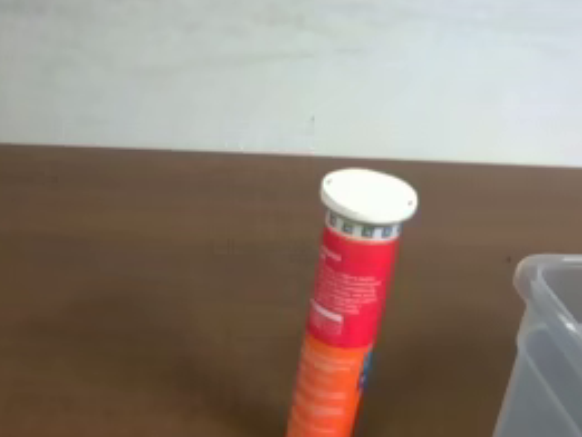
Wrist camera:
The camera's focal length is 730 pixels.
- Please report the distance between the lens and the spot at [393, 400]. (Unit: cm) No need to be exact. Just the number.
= 38
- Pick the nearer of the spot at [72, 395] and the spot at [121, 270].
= spot at [72, 395]
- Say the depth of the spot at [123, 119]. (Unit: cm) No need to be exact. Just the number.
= 60
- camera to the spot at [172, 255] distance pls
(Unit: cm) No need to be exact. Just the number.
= 47
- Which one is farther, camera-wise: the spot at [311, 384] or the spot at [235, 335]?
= spot at [235, 335]
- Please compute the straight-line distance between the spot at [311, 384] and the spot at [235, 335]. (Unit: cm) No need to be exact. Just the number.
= 11
